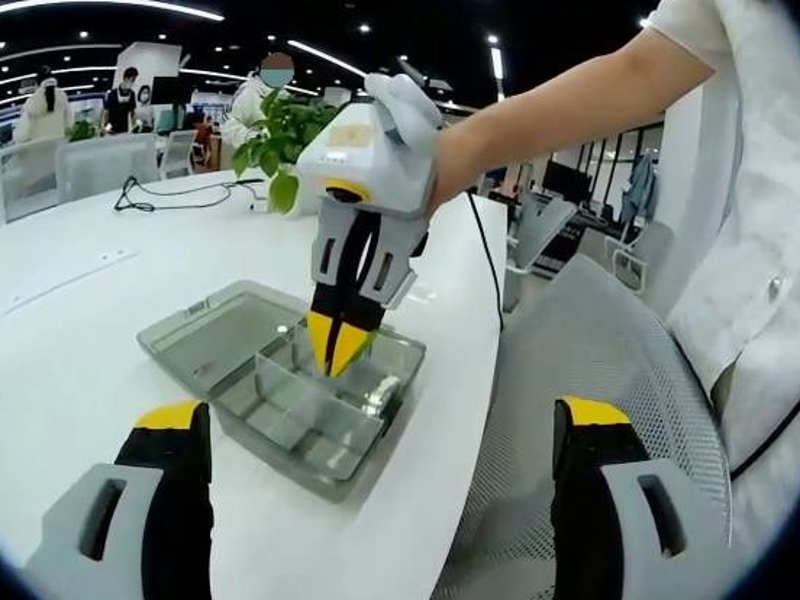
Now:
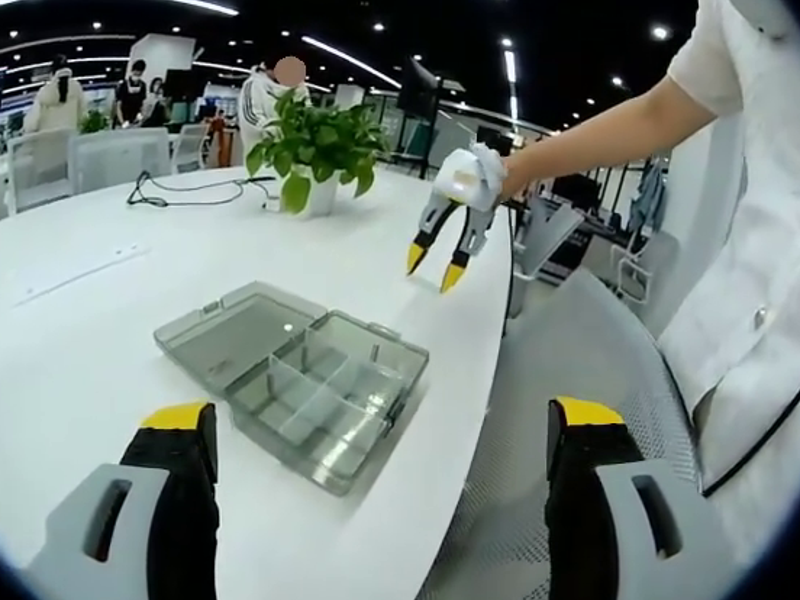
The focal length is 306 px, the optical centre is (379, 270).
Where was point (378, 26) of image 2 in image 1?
[364, 28]
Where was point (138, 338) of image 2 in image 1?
[123, 342]
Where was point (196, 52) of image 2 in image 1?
[182, 59]
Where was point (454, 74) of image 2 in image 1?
[440, 73]
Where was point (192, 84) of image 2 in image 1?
[179, 91]
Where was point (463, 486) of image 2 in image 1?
[469, 486]
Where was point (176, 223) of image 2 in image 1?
[162, 227]
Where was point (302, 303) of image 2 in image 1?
[290, 300]
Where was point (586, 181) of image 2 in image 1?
[576, 174]
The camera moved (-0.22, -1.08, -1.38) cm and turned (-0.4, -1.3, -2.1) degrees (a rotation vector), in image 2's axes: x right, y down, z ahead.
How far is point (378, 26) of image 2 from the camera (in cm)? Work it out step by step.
Match in image 1: (364, 28)
Lens distortion: too large to triangulate
Depth ~ 348.5 cm
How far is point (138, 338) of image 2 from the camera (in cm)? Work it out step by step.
Match in image 1: (123, 342)
Lens distortion: too large to triangulate
Depth ~ 25.5 cm
